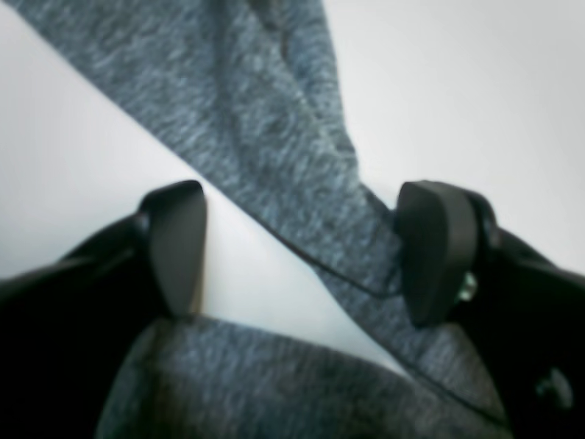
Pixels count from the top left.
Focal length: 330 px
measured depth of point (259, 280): 10.3 centimeters
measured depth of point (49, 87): 12.4 centimeters
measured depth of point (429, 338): 8.8 centimeters
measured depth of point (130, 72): 11.2 centimeters
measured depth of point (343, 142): 10.4 centimeters
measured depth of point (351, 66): 11.4 centimeters
